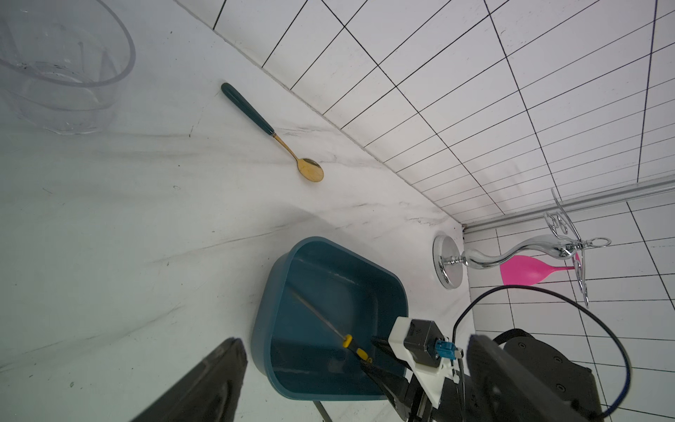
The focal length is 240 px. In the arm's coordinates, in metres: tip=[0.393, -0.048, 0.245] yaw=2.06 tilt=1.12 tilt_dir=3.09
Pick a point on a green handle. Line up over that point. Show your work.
Green handle: at (228, 90)
Where the gripper would land: (185, 332)
Error right in the image ≈ -0.020 m, after correcting for the viewing angle (in raw pixels, the point is right of the landing spot)
Error up in the image ≈ 0.288 m
Image right, in the arm's axes = (cos(yaw), sin(yaw)) = (cos(2.06), sin(2.06)) = (-0.470, 0.883)
Image up, in the arm's axes = (-sin(yaw), cos(yaw)) = (-0.883, -0.470)
Move = error right × image right + error up × image up = -0.020 × (-0.470, 0.883) + 0.288 × (-0.883, -0.470) = (-0.245, -0.153) m
New position = tip + move = (0.393, -0.048) + (-0.245, -0.153) = (0.148, -0.201) m
Distance to move = √((-0.245)² + (-0.153)²) = 0.289 m
Lined up already (within 0.02 m)? 0.289 ≥ 0.02, so no
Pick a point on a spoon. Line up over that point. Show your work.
Spoon: at (310, 169)
Where the gripper would land: (185, 332)
Error right in the image ≈ 0.129 m
Error up in the image ≈ 0.235 m
Image right, in the arm's axes = (cos(yaw), sin(yaw)) = (cos(2.06), sin(2.06)) = (-0.470, 0.883)
Image up, in the arm's axes = (-sin(yaw), cos(yaw)) = (-0.883, -0.470)
Move = error right × image right + error up × image up = 0.129 × (-0.470, 0.883) + 0.235 × (-0.883, -0.470) = (-0.268, 0.003) m
New position = tip + move = (0.393, -0.048) + (-0.268, 0.003) = (0.125, -0.045) m
Distance to move = √((-0.268)² + 0.003²) = 0.268 m
Lined up already (within 0.02 m)? 0.268 ≥ 0.02, so no
